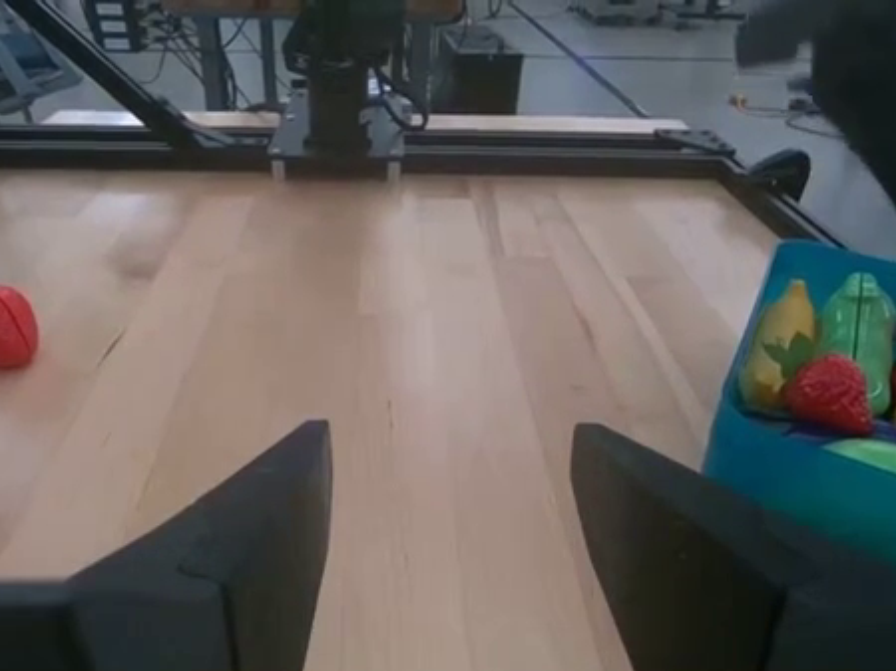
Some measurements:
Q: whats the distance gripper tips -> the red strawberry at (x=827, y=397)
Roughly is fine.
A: My estimate: 255 millimeters.
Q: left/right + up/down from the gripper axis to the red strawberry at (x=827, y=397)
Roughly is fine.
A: Move the gripper 187 millimeters to the right and 60 millimeters down.
